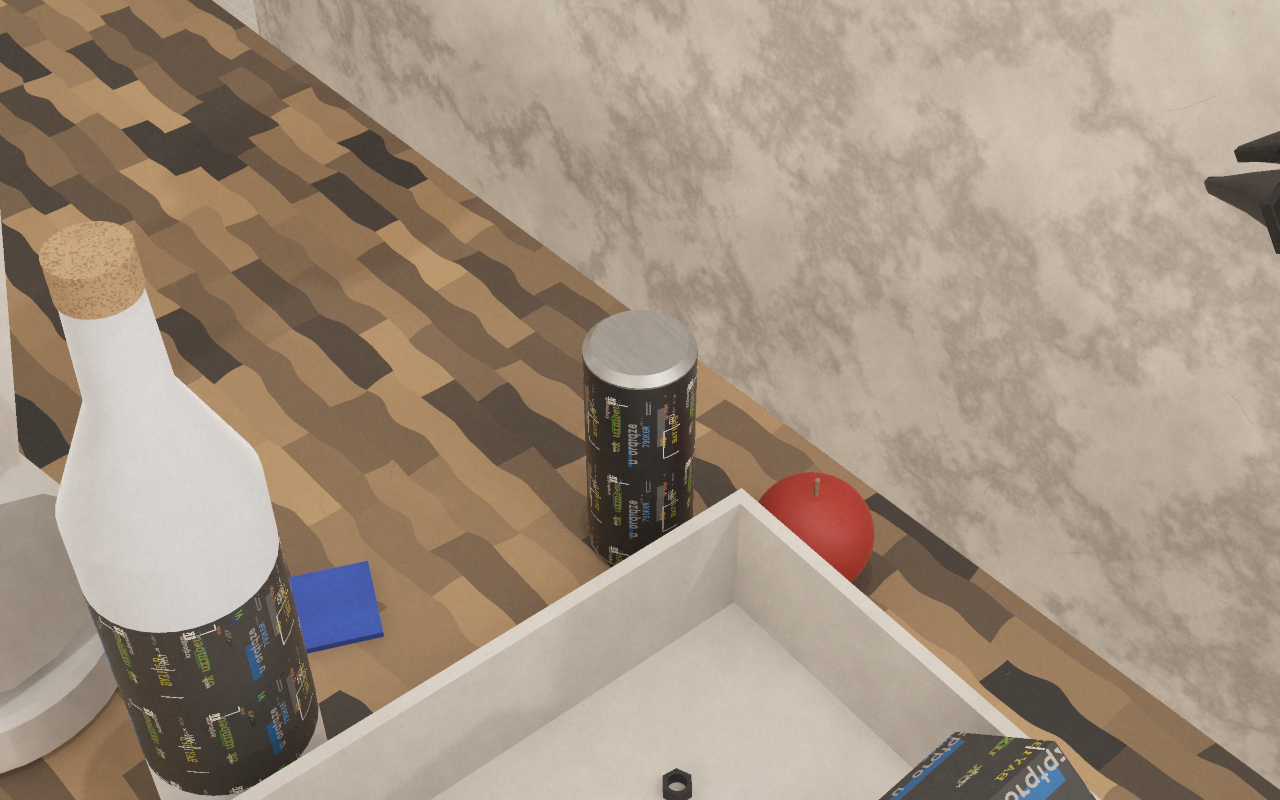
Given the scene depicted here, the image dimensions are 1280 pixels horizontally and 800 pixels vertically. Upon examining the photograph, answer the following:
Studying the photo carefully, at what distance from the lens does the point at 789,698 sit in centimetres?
75.8

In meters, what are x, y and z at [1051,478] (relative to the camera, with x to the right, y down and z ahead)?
(0.268, 0.051, 1.058)

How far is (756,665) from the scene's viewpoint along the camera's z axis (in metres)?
0.772

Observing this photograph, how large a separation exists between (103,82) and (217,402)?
351 millimetres

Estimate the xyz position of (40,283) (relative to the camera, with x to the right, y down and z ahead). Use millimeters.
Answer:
(-362, -70, 980)

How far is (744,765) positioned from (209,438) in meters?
0.293

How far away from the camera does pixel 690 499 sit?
801mm

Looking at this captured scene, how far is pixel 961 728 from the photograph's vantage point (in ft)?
2.239

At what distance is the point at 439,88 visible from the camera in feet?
4.721

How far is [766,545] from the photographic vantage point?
0.747 meters

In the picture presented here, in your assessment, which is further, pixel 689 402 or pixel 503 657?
pixel 689 402

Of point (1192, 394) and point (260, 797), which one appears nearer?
point (260, 797)

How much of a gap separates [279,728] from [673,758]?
0.585ft

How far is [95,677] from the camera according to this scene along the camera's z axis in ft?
2.432

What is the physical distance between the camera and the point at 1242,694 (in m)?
1.017

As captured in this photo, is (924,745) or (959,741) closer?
(959,741)

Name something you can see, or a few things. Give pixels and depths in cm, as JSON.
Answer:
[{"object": "can", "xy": [638, 429], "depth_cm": 74.3}, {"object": "bottle", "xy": [174, 542], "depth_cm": 57.6}]

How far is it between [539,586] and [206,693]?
21.6 cm
